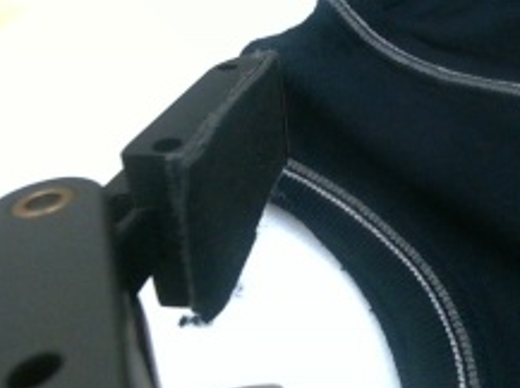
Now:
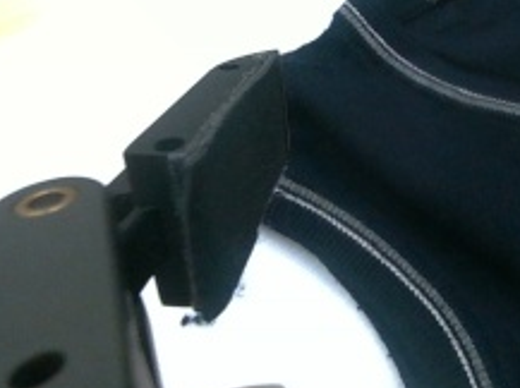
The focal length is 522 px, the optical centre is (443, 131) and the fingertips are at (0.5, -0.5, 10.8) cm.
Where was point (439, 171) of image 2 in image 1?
[423, 145]
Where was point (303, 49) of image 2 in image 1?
[289, 32]
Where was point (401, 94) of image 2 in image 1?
[383, 73]
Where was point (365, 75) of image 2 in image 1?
[348, 56]
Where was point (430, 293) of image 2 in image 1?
[424, 270]
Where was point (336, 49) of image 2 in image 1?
[321, 32]
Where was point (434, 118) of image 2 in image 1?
[416, 95]
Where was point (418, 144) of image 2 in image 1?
[401, 120]
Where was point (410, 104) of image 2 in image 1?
[393, 82]
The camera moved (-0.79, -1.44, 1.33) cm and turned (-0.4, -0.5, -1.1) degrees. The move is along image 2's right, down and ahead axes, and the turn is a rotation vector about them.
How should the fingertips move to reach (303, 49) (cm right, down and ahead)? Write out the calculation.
Match in image 1: (289, 32)
Lens distortion: small
Without the rotation = (289, 32) rotated by (0.4, 0.5, 1.1) degrees = (296, 26)
Disparity in y = 26 − 49 = -23 px
Pixels from centre = 26 − 131 = -105 px
Depth = (focal length × move down − pixels from centre × move ahead) / disparity = (522 × (-1.44) − (-105) × 1.33) / (-23) = (-751.68 − (-139.65)) / (-23) = -612.03 / (-23) = 26.6 cm
Right of the camera = (x − centre x) × depth / focal length = (303 − 443) × 26.6 / 522 = -7.1 cm
Down from the camera = (y − centre y) × depth / focal length = (49 − 131) × 26.6 / 522 = -4.2 cm
From the fingertips = (right, down, depth) − fingertips = (-7.1, -4.2, 26.6) − (0.5, -0.5, 10.8) = (-7.6, -3.7, 15.8) cm
Between the fingers? no
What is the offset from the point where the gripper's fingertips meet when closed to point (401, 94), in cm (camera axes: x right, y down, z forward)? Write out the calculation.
Match in image 1: (383, 73)
Lens distortion: small
Without the rotation = (383, 73) rotated by (0.4, 0.5, 1.1) degrees = (389, 68)
Disparity in y = 68 − 94 = -26 px
Pixels from centre = 68 − 131 = -63 px
Depth = (focal length × move down − pixels from centre × move ahead) / disparity = (522 × (-1.44) − (-63) × 1.33) / (-26) = (-751.68 − (-83.79)) / (-26) = -667.89 / (-26) = 25.7 cm
Right of the camera = (x − centre x) × depth / focal length = (401 − 443) × 25.7 / 522 = -2.1 cm
Down from the camera = (y − centre y) × depth / focal length = (94 − 131) × 25.7 / 522 = -1.8 cm
From the fingertips = (right, down, depth) − fingertips = (-2.1, -1.8, 25.7) − (0.5, -0.5, 10.8) = (-2.6, -1.3, 14.9) cm
Between the fingers? no
